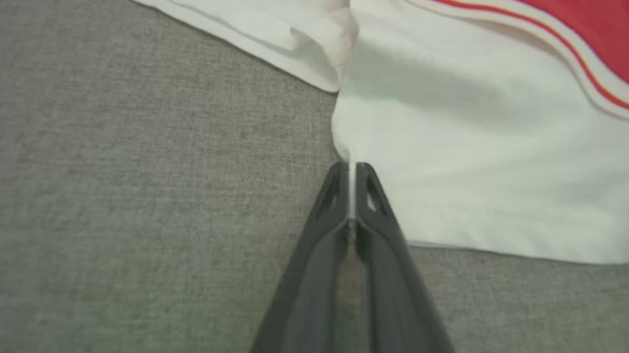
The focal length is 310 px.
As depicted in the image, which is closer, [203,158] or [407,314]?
[407,314]

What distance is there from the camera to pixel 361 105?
0.351 feet

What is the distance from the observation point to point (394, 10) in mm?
108

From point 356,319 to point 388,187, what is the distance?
0.129ft

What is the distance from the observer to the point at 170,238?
3.38 inches

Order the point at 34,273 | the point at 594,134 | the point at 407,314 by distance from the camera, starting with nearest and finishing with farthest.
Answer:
the point at 407,314 < the point at 34,273 < the point at 594,134

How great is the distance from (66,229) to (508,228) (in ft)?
0.42

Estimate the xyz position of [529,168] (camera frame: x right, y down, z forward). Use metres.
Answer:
(0.076, -0.003, 0.100)

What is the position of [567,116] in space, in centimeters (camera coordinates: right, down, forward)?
(9.5, -2.2, 10.3)

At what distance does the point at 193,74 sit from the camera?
10.9 cm

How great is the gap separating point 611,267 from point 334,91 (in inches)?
4.45

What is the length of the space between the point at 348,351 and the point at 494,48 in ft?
0.37

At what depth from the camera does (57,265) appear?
0.08m

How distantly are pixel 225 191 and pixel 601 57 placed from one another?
0.15 m

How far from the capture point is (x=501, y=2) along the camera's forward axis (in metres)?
0.11

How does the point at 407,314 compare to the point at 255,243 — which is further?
the point at 255,243

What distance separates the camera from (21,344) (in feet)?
0.24

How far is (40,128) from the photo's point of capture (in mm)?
96

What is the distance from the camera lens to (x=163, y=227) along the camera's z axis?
0.09m

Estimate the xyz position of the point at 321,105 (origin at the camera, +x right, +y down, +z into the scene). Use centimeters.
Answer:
(0.3, -2.6, 10.8)

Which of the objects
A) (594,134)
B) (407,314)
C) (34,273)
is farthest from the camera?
(594,134)

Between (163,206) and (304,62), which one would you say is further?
(304,62)

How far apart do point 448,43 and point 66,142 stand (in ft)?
0.42
